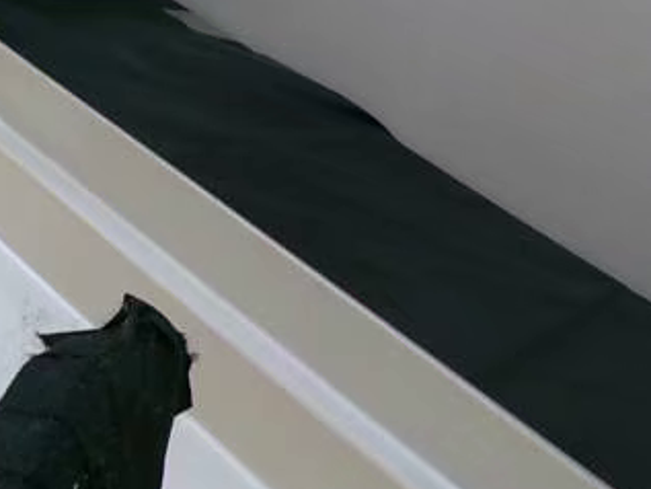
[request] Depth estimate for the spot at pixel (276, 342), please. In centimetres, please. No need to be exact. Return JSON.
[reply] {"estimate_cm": 29}
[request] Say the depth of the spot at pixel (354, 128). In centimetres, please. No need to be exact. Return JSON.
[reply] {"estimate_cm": 63}
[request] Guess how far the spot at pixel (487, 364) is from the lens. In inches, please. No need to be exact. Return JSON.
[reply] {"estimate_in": 15}
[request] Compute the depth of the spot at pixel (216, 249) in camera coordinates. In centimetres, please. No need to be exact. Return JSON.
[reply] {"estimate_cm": 32}
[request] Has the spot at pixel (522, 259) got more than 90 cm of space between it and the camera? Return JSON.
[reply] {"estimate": false}
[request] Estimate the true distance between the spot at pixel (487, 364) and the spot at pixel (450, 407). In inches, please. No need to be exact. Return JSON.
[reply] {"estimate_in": 4}
